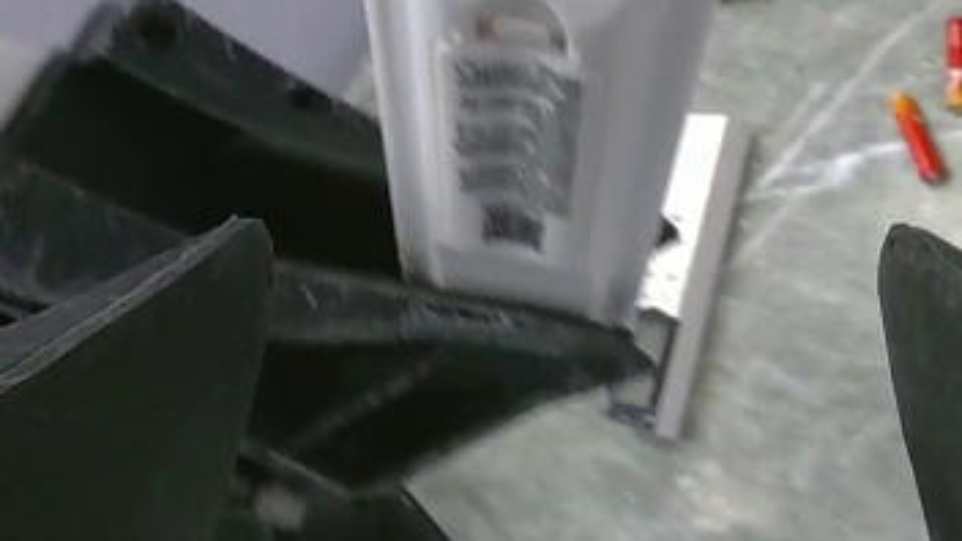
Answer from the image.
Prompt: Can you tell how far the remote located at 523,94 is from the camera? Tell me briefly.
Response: About 6.1 inches.

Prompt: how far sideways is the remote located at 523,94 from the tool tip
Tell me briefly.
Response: About 0.3 inches left.

